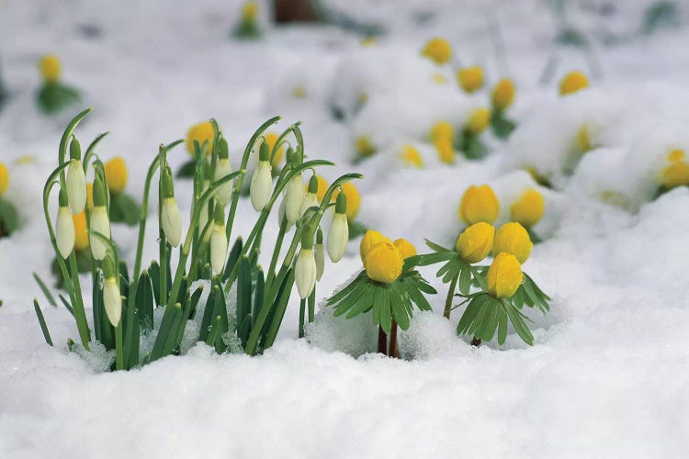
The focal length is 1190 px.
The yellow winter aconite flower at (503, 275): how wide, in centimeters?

1.7 cm.

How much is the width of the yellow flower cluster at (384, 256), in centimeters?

2.4 cm.

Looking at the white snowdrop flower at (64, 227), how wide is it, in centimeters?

0.9 cm.

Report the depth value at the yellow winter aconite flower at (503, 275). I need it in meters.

0.596 m.

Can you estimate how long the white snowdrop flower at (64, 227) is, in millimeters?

32 mm.

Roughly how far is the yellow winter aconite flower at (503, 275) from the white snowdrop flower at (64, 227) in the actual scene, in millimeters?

215 mm.

